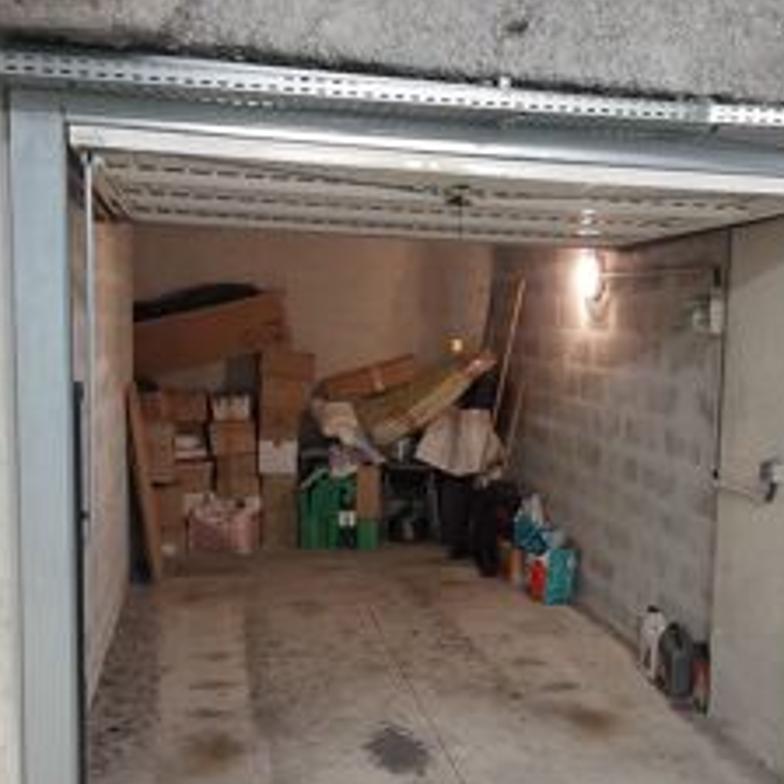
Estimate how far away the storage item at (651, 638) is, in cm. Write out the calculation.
Endpoints: (660, 608), (646, 677)
Actual size ≈ 33.5 cm
Size in the image = √((660 − 646)² + (677 − 608)²) = 70 px
Focal length ≈ 1040 px
Depth = focal length × actual size / size in the image = 1040 × 33.5 / 70 = 497.7 cm
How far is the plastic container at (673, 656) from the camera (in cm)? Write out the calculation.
Endpoints: (677, 621), (674, 701)
Actual size ≈ 36.6 cm
Size in the image = √((677 − 674)² + (701 − 621)²) = 80 px
Depth = focal length × actual size / size in the image = 1040 × 36.6 / 80 = 475.8 cm
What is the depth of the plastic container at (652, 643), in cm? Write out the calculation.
Endpoints: (658, 605), (644, 673)
Actual size ≈ 33.1 cm
Size in the image = √((658 − 644)² + (673 − 605)²) = 69 px
Depth = focal length × actual size / size in the image = 1040 × 33.1 / 69 = 498.9 cm
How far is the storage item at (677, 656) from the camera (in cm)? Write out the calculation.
Endpoints: (677, 621), (674, 701)
Actual size ≈ 36.6 cm
Size in the image = √((677 − 674)² + (701 − 621)²) = 80 px
Depth = focal length × actual size / size in the image = 1040 × 36.6 / 80 = 475.8 cm
